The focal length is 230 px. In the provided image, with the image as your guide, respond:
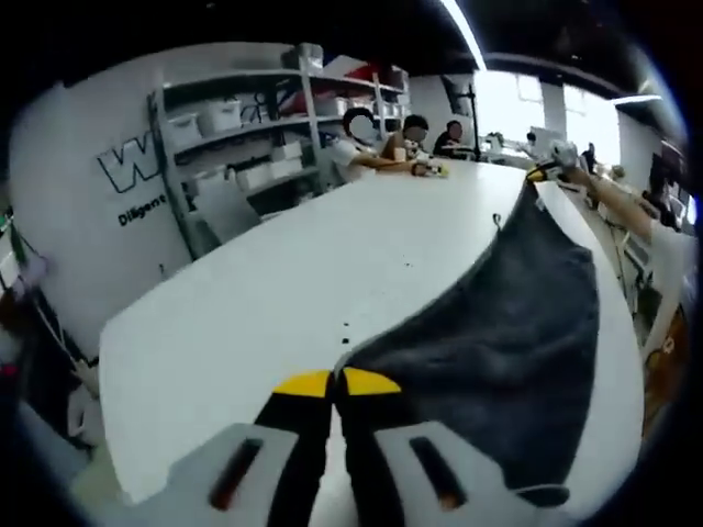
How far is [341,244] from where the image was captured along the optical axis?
603 mm

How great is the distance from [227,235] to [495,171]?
1.769 metres

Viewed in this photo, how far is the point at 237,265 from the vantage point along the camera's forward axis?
0.589 m

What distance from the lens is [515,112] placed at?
359.9cm

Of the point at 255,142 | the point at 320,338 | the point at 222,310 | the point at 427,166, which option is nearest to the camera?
the point at 320,338

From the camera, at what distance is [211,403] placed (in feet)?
0.817

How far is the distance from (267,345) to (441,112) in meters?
6.269

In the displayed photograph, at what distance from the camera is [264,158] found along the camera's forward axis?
2519mm

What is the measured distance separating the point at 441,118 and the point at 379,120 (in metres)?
2.605

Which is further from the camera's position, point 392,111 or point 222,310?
point 392,111

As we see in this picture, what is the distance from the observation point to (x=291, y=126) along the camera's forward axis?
8.610ft

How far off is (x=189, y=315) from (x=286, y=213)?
23.27 inches

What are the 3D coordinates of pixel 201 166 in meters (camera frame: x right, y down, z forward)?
(-1.530, -1.027, 1.896)

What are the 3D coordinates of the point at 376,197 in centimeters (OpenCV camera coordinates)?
(11.7, -28.2, 93.2)

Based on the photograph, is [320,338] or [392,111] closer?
[320,338]

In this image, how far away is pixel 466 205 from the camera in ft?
2.453

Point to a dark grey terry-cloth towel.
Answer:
(511, 340)

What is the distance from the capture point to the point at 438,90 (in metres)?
4.278

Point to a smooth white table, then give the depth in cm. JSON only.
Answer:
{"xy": [275, 296], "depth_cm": 45.0}
